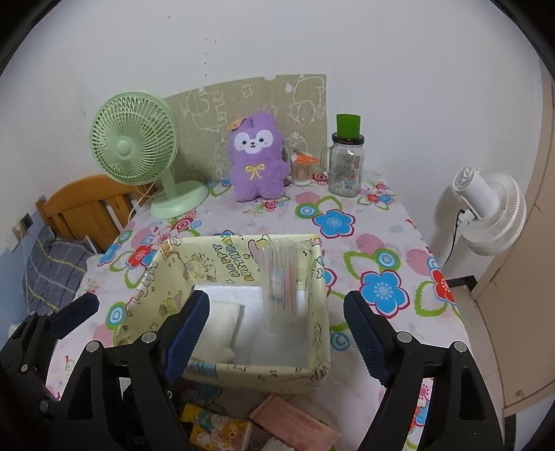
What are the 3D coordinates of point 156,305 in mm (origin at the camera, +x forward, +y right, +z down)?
(213, -139, 78)

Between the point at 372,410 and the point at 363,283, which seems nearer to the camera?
the point at 372,410

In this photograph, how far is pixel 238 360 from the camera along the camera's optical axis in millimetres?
217

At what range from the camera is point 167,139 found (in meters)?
0.349

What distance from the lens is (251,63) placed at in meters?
0.394

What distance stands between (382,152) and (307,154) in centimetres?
22.0

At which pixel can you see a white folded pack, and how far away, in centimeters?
(218, 329), 22.5 centimeters

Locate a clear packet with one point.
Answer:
(282, 273)

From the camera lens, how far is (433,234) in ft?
2.297

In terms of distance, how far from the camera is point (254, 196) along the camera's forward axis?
1.603ft

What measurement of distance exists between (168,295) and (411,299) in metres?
0.333

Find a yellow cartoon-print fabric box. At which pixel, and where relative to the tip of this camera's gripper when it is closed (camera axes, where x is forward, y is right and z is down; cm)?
(166, 277), offset (11.3, -13.9, 1.3)

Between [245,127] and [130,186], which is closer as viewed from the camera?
[245,127]

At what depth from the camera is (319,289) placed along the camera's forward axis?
181 mm

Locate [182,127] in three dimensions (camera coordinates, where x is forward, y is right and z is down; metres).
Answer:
(0.506, -0.265, -0.314)

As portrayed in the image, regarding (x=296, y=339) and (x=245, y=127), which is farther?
(x=245, y=127)

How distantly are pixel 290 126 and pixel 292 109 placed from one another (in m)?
0.049

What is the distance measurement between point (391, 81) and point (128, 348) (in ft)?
2.197

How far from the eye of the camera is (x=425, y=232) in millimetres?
696

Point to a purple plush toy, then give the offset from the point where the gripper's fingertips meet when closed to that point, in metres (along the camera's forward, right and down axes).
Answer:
[256,163], offset (0.323, -0.043, -0.201)

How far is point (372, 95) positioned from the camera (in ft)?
1.394
